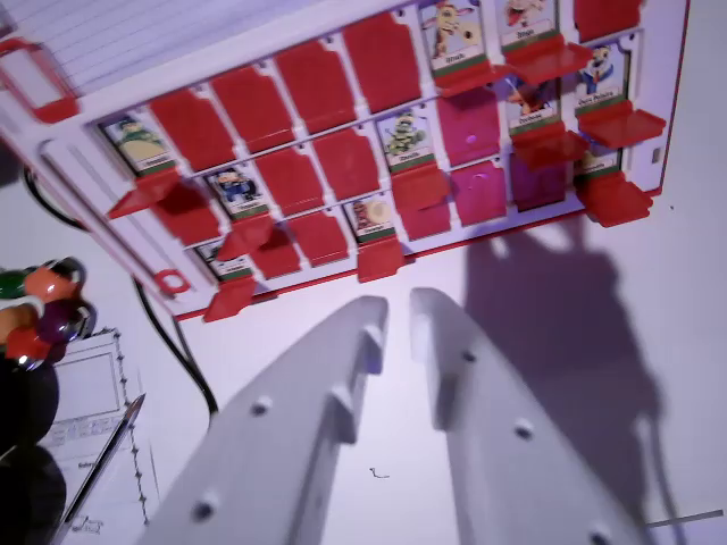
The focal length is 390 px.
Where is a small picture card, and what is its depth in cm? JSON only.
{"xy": [233, 184], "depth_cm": 21.1}
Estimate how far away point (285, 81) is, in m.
0.174
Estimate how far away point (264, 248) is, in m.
0.232
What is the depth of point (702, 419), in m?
0.213
